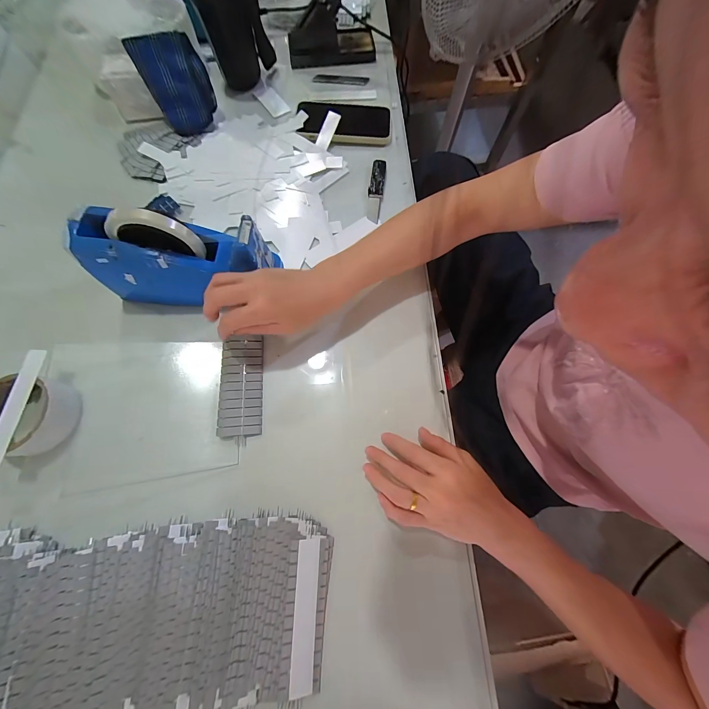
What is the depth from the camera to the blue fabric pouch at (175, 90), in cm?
46.4
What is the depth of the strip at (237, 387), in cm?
36.6
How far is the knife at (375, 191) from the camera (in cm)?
46.3
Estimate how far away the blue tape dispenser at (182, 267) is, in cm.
35.7
